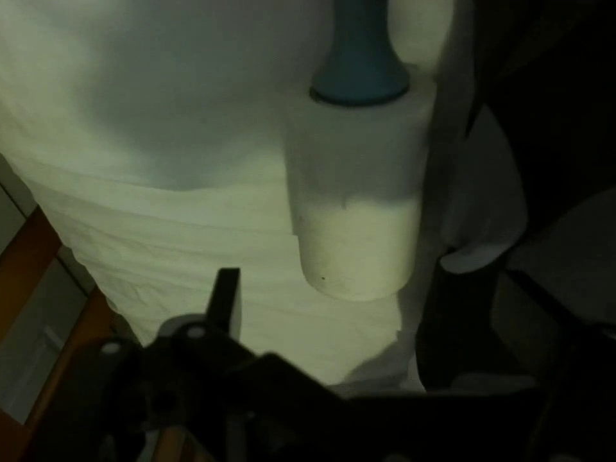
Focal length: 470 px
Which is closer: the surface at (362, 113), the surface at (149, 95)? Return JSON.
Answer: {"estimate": "surface at (362, 113)"}
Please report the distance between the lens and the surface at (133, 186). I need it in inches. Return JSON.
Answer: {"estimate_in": 10.6}
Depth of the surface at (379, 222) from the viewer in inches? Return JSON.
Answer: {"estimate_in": 8.6}
